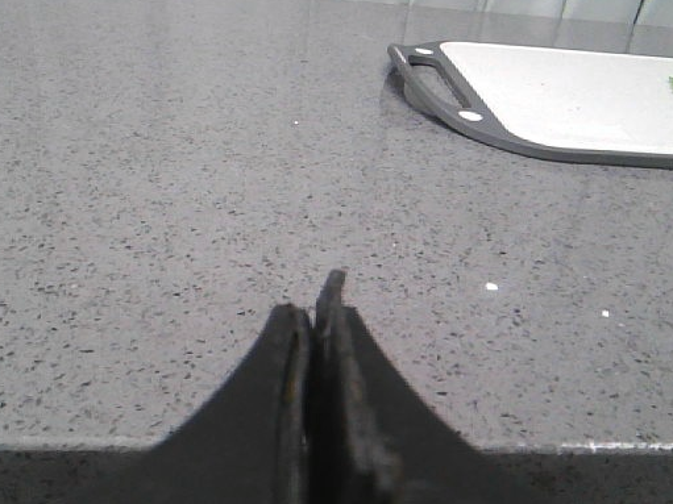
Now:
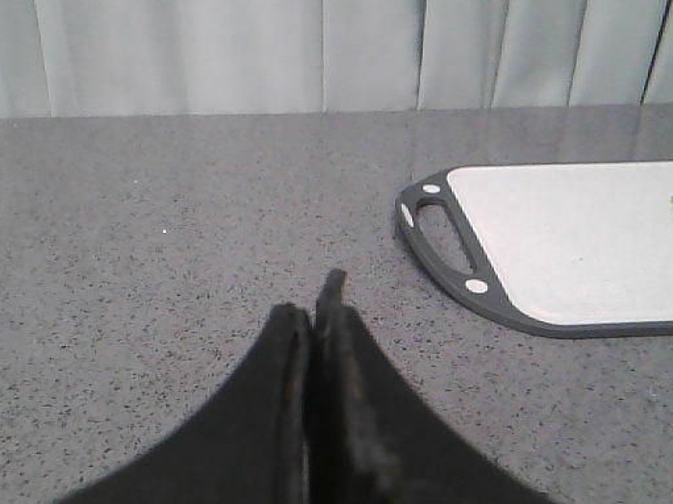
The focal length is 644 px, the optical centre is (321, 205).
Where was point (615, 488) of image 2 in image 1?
[616, 266]
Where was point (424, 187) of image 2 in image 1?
[416, 49]
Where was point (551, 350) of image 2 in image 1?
[546, 169]
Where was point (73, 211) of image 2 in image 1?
[36, 32]
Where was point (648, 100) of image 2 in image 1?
[641, 21]
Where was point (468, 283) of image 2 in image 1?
[461, 113]
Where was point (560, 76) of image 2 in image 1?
out of view
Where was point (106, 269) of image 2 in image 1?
[69, 74]
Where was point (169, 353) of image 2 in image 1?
[135, 136]
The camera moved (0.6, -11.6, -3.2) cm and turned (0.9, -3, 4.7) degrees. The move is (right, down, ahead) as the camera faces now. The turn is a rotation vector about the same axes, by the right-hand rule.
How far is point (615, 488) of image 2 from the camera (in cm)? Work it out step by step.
Match in image 1: (616, 266)
Lens distortion: small
With the camera's turn undone = (616, 266) rotated by (-0.9, 3, -4.7) degrees = (663, 251)
Parallax in y = 251 - 488 = -237 px
Pixels from centre = 251 - 205 = 46 px
Depth = (focal length * move down - pixels from centre * move ahead) / parallax = (644 * (-11.6) - 46 * (-3.2)) / (-237) = (-7470.4 - (-147.2)) / (-237) = -7323.2 / (-237) = 30.9 cm
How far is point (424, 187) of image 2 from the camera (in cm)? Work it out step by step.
Match in image 1: (416, 49)
Lens distortion: small
With the camera's turn undone = (416, 49) rotated by (-0.9, 3, -4.7) degrees = (437, 50)
Parallax in y = 50 - 187 = -137 px
Pixels from centre = 50 - 205 = -155 px
Depth = (focal length * move down - pixels from centre * move ahead) / parallax = (644 * (-11.6) - (-155) * (-3.2)) / (-137) = (-7470.4 - 496) / (-137) = -7966.4 / (-137) = 58.1 cm
